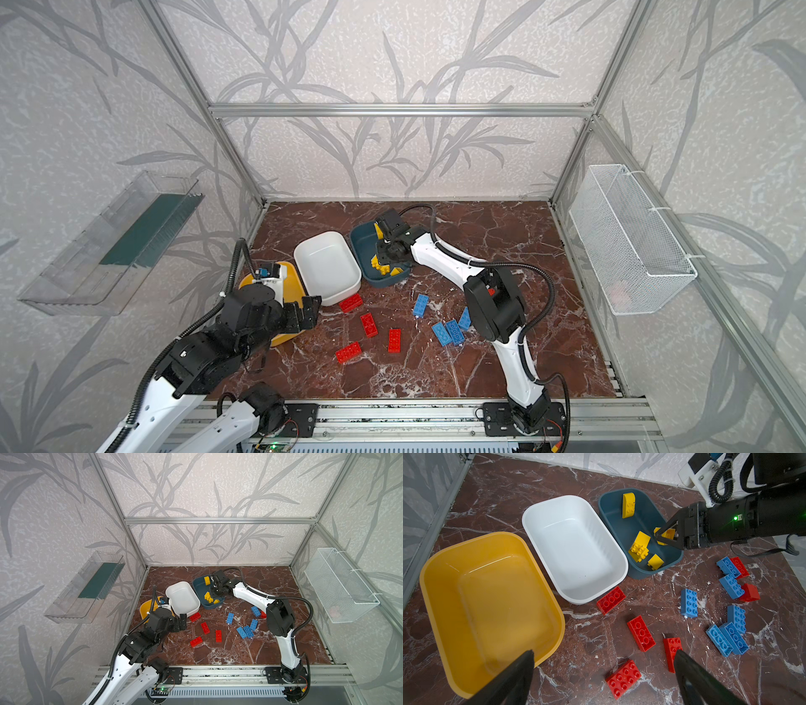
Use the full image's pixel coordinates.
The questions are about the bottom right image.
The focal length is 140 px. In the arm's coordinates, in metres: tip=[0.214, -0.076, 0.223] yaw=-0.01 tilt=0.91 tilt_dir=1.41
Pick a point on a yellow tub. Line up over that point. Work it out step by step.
Yellow tub: pixel (490, 592)
Where the gripper would land: (581, 652)
Offset right in the picture ~ -0.194 m
Offset up in the picture ~ 0.105 m
Picture right, in the arm's axes = (cos(yaw), sin(yaw)) = (cos(-0.01), sin(-0.01)) = (1.000, -0.010)
Picture up, in the arm's axes = (-sin(yaw), cos(yaw)) = (0.010, 1.000)
Move = offset right * picture right + offset up * picture up = -0.194 * (1.000, -0.010) + 0.105 * (0.010, 1.000) = (-0.193, 0.107) m
Target = tip + move = (0.214, -0.076) + (-0.193, 0.107) = (0.021, 0.031) m
Distance to move = sqrt((-0.193)**2 + 0.107**2) = 0.221 m
Lined up already (within 0.02 m)? 0.221 >= 0.02, so no
